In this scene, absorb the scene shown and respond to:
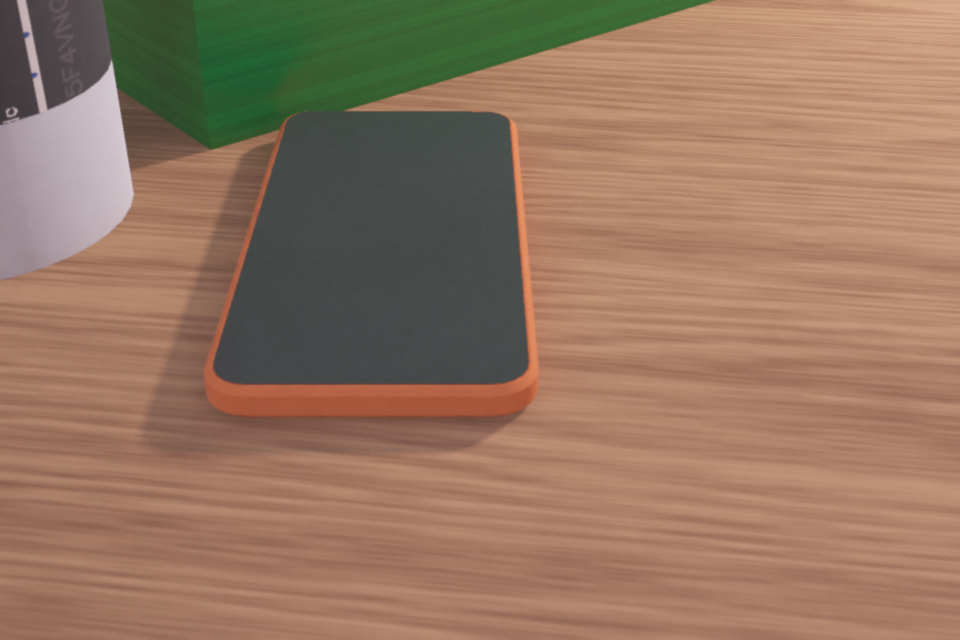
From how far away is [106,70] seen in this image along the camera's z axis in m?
0.316

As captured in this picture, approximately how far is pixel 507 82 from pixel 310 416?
0.197 meters

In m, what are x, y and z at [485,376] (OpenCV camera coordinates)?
(0.001, 0.012, 0.257)

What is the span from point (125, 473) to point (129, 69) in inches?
7.79

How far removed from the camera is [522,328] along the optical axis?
0.895ft

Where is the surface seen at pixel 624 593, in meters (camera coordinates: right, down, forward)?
(0.026, 0.049, 0.216)

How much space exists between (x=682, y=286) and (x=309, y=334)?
0.096 metres

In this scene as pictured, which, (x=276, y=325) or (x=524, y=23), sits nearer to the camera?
(x=276, y=325)

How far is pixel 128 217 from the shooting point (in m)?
0.334

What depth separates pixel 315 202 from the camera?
324mm

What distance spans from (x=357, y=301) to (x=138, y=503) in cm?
7.2

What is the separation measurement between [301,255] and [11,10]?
8.7cm

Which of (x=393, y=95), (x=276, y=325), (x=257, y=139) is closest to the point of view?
(x=276, y=325)

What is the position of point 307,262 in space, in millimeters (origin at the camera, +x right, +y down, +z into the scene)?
(-42, -14, 297)

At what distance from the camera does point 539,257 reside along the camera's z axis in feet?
1.039

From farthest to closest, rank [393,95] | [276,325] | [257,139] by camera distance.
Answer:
[393,95], [257,139], [276,325]

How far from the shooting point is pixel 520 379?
0.257 metres

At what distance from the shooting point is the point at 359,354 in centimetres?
26.4

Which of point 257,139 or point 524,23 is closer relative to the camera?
point 257,139

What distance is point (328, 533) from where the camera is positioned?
0.228 meters

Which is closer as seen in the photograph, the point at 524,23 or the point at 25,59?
the point at 25,59

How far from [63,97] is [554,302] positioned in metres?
0.131

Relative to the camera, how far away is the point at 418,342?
26.8 cm
